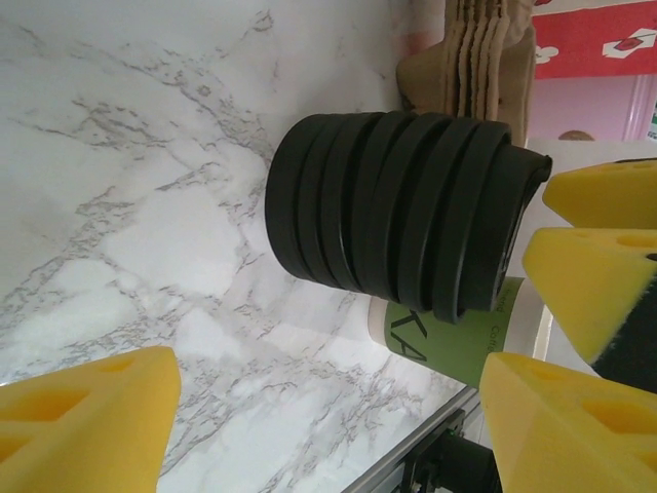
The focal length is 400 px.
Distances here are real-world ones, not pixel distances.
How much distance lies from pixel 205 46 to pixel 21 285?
100mm

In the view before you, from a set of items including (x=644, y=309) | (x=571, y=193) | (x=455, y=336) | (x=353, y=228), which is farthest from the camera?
(x=455, y=336)

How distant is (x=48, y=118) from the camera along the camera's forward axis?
110mm

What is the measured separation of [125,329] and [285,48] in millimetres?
136

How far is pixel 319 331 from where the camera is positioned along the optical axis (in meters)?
0.241

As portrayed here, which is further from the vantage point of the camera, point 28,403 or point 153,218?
point 153,218

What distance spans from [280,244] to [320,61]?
9.6 centimetres

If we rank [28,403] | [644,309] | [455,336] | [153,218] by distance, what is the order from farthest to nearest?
[455,336] > [153,218] > [644,309] > [28,403]

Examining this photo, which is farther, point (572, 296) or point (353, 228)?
point (353, 228)

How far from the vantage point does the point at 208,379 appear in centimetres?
17.4

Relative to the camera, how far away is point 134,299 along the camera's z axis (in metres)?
0.140

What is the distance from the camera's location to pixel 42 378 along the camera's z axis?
7.3 centimetres

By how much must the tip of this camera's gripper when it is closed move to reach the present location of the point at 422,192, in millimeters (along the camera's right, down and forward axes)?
(34, -49, 51)

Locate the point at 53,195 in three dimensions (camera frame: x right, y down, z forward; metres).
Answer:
(-0.079, -0.014, 0.114)

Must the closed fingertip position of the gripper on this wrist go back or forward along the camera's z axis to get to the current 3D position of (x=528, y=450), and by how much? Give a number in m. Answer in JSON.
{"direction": "back", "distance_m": 0.022}

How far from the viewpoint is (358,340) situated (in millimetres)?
285

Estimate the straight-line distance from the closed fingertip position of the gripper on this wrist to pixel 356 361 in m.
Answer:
0.200

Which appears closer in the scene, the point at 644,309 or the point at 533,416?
the point at 533,416

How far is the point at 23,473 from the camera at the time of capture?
0.050 m

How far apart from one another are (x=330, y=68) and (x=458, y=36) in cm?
7.8

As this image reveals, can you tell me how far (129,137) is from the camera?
13.0cm

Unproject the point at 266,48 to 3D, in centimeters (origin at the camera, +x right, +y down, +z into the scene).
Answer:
(-2.6, -8.4, 17.1)

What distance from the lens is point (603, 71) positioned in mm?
366

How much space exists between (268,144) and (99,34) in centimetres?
7.8

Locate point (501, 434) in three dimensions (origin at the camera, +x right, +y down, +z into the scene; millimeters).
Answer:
(37, 40, 85)

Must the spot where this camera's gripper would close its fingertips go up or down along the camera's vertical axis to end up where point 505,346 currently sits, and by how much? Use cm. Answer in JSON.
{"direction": "down", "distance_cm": 2.8}

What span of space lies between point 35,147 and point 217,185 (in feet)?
0.209
